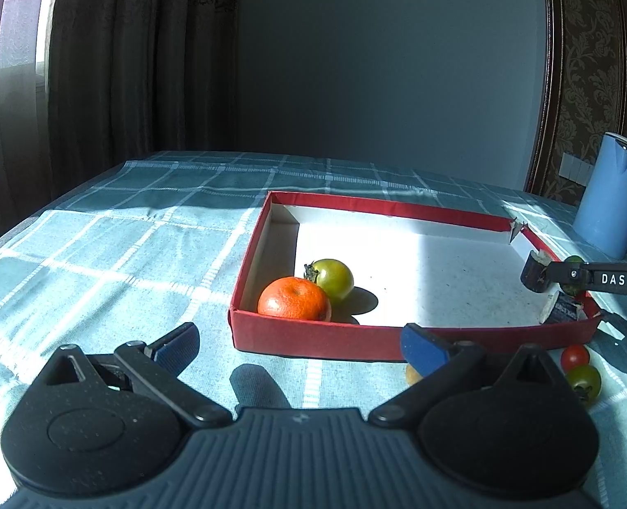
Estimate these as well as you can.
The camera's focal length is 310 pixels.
distance camera to the spot at pixel <411, 201> (cm) = 44
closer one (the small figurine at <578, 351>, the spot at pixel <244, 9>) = No small figurine in this image
